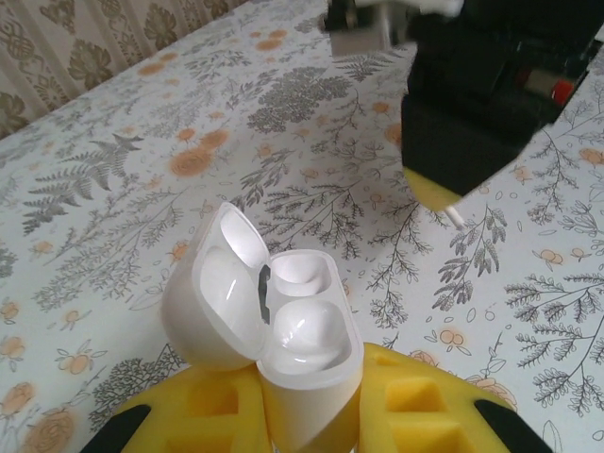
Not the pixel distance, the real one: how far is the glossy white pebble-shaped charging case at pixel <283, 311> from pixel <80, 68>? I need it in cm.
around 59.7 cm
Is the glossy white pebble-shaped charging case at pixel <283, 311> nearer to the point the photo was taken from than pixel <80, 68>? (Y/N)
Y
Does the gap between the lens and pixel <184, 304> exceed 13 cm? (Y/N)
N
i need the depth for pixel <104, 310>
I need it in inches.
around 10.6 in
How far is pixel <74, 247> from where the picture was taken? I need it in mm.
around 317 mm
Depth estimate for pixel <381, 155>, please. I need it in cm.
around 35.2 cm
